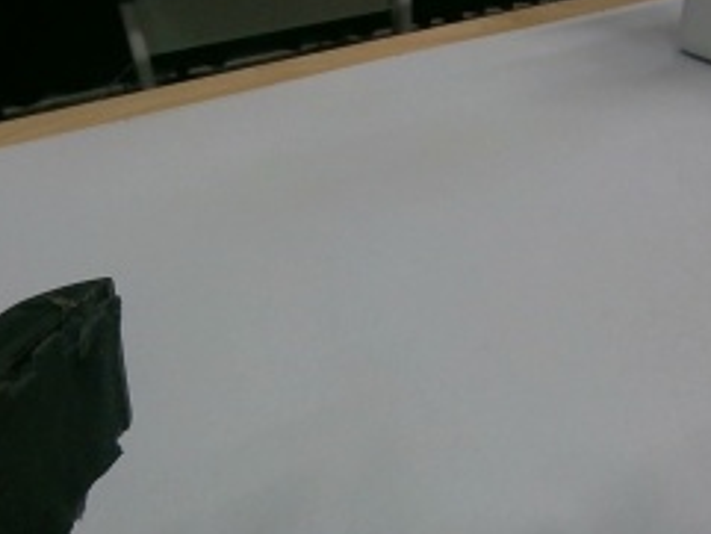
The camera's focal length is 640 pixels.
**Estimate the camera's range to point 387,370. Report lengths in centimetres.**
22.6 centimetres

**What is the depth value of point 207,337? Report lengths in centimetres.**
24.5 centimetres

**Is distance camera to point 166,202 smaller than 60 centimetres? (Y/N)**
Y

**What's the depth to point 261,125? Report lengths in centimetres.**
39.7 centimetres

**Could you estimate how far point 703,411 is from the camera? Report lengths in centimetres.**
20.2 centimetres

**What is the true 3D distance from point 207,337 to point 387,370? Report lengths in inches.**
2.8 inches

